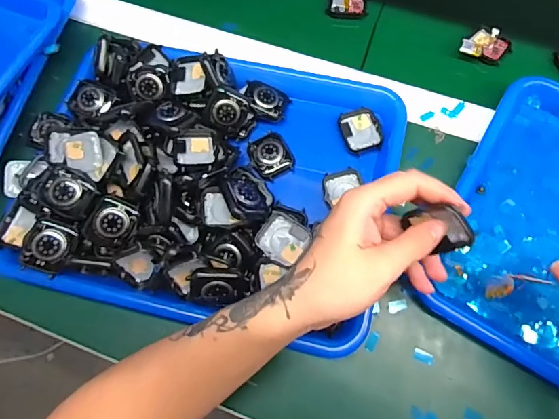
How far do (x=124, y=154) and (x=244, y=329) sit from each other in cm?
19.6

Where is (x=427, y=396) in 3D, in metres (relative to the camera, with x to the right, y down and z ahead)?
(0.120, 0.150, 0.347)

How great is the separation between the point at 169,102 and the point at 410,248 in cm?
27.3

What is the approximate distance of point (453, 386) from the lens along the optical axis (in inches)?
13.71

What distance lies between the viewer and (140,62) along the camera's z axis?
0.430m

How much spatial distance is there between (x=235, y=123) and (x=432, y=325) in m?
0.254

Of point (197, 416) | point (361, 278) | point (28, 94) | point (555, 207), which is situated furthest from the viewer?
point (28, 94)

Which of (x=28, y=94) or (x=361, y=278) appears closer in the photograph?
(x=361, y=278)

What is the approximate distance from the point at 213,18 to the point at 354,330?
63.3 centimetres

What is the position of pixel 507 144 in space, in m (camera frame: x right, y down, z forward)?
(0.220, -0.062, 0.386)

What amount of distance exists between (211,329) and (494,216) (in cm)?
26.0

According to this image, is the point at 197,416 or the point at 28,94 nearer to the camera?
the point at 197,416

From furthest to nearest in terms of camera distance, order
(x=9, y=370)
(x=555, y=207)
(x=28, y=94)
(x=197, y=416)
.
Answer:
(x=9, y=370)
(x=28, y=94)
(x=555, y=207)
(x=197, y=416)

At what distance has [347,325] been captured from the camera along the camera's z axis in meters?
0.351

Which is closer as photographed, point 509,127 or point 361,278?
point 361,278

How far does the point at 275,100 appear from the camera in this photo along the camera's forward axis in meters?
0.417

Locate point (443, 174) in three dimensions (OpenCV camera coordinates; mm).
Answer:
(156, -33, 391)

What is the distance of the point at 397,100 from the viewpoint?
39.4cm

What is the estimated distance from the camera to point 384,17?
0.459 m

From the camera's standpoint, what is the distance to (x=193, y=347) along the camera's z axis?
0.301 m

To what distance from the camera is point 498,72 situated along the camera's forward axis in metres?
0.423

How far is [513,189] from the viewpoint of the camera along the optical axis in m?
0.375

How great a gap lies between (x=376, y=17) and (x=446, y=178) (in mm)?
208
